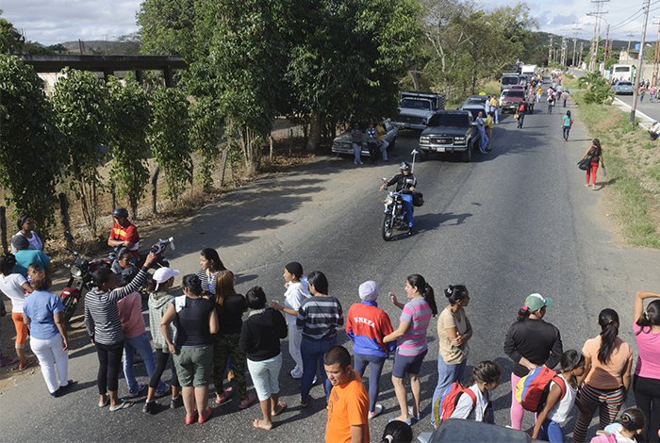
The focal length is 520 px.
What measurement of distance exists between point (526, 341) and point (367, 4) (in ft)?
57.5

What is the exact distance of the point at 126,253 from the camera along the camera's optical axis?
23.4 ft

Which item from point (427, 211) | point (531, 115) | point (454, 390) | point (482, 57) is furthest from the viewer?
point (482, 57)

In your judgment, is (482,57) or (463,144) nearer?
(463,144)

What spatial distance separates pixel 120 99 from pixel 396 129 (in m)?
14.2

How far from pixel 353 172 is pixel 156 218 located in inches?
313

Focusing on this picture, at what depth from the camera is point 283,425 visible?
5.44m

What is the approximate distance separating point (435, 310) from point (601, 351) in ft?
5.27

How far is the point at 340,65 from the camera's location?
746 inches

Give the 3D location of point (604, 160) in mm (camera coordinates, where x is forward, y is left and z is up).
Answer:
(19422, -10354, 2291)

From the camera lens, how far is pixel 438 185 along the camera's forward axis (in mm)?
16719

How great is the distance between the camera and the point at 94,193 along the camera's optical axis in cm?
1127

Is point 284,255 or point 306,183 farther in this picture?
point 306,183

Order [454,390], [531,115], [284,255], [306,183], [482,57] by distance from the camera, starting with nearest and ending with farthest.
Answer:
[454,390]
[284,255]
[306,183]
[531,115]
[482,57]

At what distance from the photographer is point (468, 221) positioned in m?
12.9

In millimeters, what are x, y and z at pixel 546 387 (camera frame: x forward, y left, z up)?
(4480, -1881, -1446)

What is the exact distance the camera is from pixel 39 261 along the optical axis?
682cm

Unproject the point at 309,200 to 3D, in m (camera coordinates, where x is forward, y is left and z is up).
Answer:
(15.10, 0.59, 0.62)

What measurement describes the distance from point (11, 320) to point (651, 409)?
848 cm

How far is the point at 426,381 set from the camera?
627 cm

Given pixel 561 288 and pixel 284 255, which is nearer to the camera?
pixel 561 288

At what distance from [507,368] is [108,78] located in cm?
1028

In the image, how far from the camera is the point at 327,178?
1783 cm
